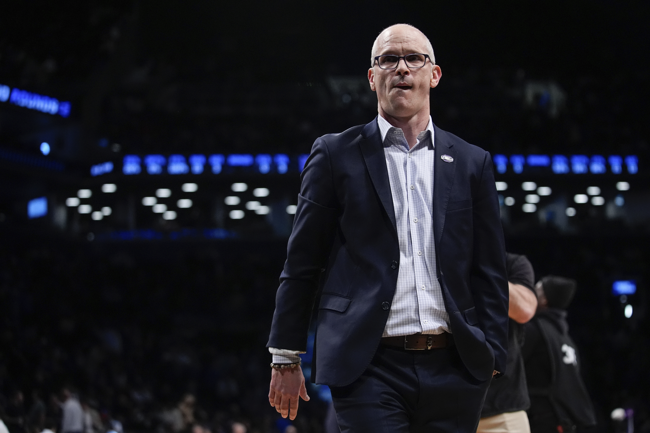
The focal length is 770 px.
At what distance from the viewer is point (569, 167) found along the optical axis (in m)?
24.1

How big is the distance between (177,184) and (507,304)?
22.4m

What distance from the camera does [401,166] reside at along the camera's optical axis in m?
2.64

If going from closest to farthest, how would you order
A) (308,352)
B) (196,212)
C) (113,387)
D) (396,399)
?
(396,399) → (113,387) → (308,352) → (196,212)

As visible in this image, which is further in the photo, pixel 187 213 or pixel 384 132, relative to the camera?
pixel 187 213

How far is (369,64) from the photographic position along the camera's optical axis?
32781 mm

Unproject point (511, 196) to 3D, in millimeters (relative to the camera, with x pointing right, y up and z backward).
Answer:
(6298, 670, -25812)

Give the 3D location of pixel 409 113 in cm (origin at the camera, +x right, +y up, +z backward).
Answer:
(30, 36, -268)

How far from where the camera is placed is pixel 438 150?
2664 mm

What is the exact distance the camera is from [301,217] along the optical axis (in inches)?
102

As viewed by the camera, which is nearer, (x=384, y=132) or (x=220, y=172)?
(x=384, y=132)

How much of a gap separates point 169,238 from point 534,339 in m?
20.1

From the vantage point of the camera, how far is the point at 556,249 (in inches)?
949

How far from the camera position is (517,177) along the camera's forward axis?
24109 millimetres

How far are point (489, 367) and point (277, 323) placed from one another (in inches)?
27.8

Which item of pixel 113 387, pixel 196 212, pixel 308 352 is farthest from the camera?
pixel 196 212

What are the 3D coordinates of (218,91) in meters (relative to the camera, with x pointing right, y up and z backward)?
(-3.84, 4.53, -27.66)

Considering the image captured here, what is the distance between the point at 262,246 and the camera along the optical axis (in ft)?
79.7

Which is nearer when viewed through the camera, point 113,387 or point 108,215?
point 113,387

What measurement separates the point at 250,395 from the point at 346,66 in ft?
54.0

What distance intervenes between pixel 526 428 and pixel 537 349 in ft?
3.25

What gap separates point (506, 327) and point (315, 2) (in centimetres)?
3196

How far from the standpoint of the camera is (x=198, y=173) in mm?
23859
